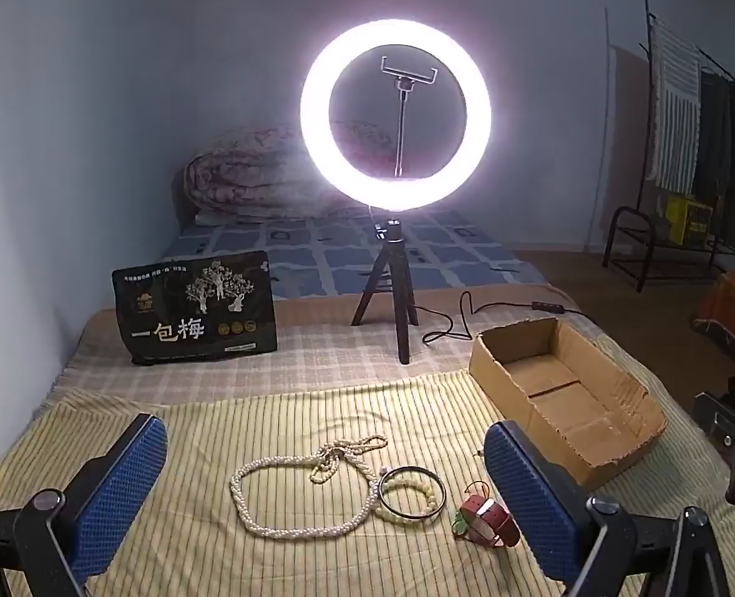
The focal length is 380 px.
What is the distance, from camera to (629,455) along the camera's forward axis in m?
0.315

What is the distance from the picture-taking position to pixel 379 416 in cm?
45.1

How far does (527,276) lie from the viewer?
3.006 ft

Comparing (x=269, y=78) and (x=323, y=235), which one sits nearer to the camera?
(x=323, y=235)

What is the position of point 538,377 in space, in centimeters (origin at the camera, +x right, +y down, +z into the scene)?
(25.5, 11.2, 51.9)

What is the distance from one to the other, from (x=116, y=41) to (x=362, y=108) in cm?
116.9

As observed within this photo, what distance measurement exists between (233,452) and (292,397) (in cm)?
11.2

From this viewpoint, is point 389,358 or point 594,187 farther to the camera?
point 594,187

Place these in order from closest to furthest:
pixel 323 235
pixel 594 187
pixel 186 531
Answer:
pixel 186 531 < pixel 323 235 < pixel 594 187

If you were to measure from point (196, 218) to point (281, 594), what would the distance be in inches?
46.55

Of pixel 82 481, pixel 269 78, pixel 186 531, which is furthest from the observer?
pixel 269 78

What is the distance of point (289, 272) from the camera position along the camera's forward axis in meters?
0.850

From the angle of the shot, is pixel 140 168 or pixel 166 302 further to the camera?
pixel 140 168

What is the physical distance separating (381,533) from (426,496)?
0.063 meters

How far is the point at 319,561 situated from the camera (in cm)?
27.9

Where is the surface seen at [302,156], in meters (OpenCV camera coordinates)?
(-0.201, -0.460, 1.167)

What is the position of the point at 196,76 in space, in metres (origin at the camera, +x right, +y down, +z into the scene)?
(-0.684, -0.948, 1.304)

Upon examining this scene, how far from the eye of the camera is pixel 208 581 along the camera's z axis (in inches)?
9.57

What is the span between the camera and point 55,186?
1.506 ft

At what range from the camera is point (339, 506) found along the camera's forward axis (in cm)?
33.6

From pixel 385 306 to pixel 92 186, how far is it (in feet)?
2.045

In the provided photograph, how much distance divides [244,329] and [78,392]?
26.7cm

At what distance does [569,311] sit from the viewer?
0.719 m
